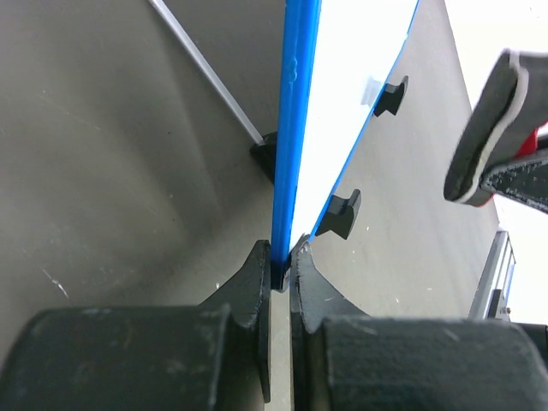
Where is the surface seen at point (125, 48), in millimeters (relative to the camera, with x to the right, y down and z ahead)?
(-62, -64, 134)

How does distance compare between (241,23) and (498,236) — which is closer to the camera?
(241,23)

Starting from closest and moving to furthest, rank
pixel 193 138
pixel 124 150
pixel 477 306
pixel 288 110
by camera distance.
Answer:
pixel 288 110 < pixel 124 150 < pixel 193 138 < pixel 477 306

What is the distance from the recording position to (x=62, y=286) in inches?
4.25

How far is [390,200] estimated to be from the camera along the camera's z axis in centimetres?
30.2

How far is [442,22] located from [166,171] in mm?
574

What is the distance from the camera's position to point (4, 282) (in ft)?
0.320

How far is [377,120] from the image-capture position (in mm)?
302

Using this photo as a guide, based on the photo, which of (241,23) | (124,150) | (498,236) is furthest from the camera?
(498,236)

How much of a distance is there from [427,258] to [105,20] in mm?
340

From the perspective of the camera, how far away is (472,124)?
155mm

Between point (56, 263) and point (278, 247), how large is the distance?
73 millimetres

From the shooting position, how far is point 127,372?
3.6 centimetres

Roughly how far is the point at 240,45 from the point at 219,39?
14 mm

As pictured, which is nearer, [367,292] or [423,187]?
[367,292]

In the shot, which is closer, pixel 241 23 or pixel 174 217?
pixel 174 217

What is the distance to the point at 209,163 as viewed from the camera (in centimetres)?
15.8

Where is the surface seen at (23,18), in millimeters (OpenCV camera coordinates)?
(-84, -62, 110)

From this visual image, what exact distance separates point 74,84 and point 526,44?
72.8 cm

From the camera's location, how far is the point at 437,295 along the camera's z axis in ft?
1.174

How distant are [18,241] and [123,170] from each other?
0.041 metres

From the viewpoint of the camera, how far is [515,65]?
0.135 meters

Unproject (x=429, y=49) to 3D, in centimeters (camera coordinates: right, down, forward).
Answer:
(20.8, -21.6, 45.7)
